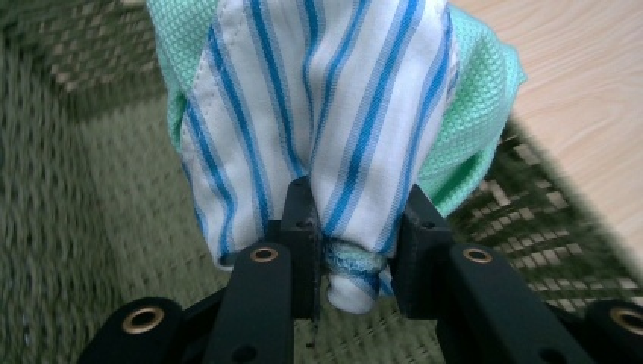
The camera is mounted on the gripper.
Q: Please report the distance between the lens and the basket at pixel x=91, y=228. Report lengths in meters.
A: The basket at pixel x=91, y=228 sits about 0.240 meters away.
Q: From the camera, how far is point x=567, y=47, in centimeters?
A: About 35.1 centimeters from the camera.
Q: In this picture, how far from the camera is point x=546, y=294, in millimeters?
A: Estimated at 204 millimeters.
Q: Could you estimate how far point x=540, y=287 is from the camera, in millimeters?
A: Point x=540, y=287 sits about 205 millimeters away.
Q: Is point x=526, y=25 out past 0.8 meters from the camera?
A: No
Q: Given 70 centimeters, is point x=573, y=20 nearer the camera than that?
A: Yes
